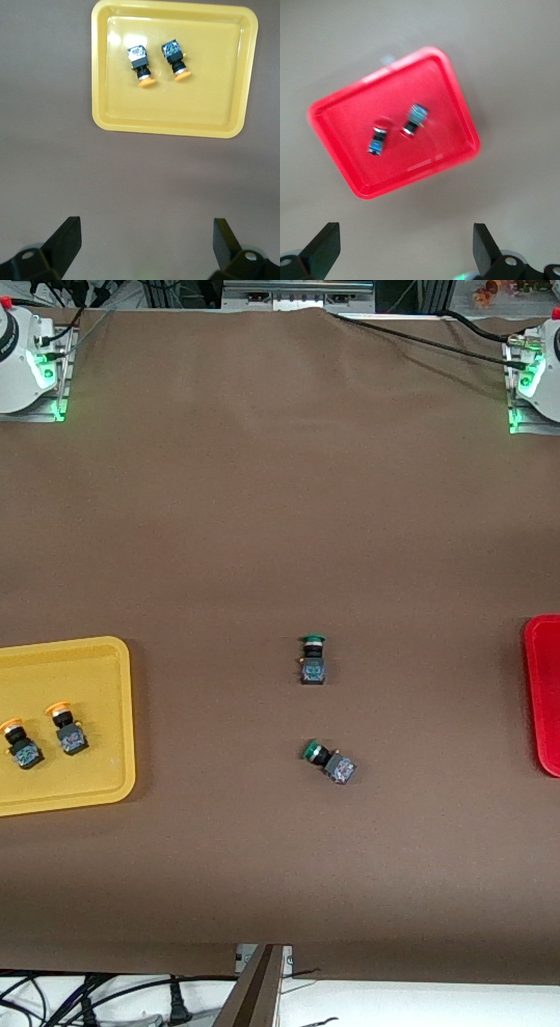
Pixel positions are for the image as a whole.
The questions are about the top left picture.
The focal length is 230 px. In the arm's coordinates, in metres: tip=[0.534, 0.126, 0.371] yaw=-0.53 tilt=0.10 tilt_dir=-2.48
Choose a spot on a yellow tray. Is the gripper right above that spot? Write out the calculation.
Yellow tray: pixel (215, 99)
Going straight down, the gripper lands at: (163, 134)
Offset right in the picture ≈ 0.116 m
Offset up in the picture ≈ 0.076 m
Picture right, in the arm's axes = (cos(yaw), sin(yaw)) = (cos(-0.53), sin(-0.53)) = (0.863, -0.506)
Picture up, in the arm's axes = (-sin(yaw), cos(yaw)) = (0.506, 0.863)
Move = offset right · picture right + offset up · picture up = 0.116 · (0.863, -0.506) + 0.076 · (0.506, 0.863) = (0.139, 0.007) m
Goal = tip + move = (0.534, 0.126) + (0.139, 0.007) = (0.673, 0.133) m
Length of the move = √(0.139² + 0.007²) = 0.139 m
Lined up (within 0.02 m)? 0.139 ≥ 0.02, so no
